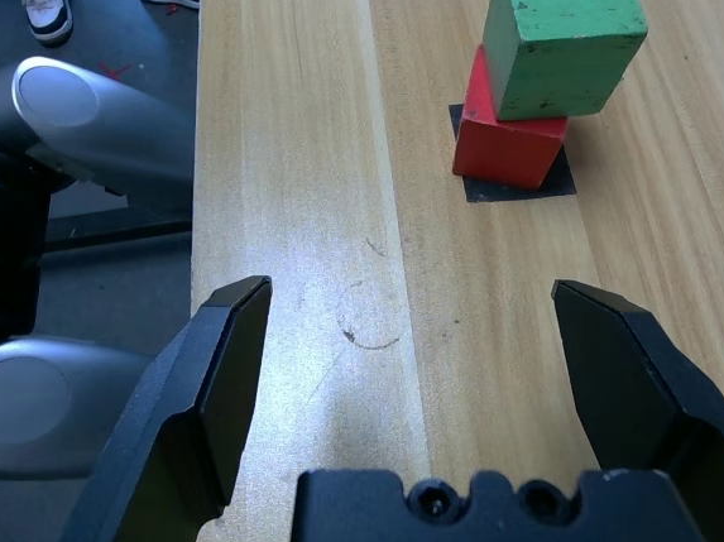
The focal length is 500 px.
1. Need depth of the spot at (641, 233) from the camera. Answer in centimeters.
21.4 centimeters.
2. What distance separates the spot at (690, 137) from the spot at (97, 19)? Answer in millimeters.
1545 millimeters.
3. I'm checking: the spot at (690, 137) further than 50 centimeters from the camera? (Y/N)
N.
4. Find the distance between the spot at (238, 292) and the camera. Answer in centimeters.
11.2 centimeters.
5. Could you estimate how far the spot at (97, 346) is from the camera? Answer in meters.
0.370 meters.
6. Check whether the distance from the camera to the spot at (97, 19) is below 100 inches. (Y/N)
Y.
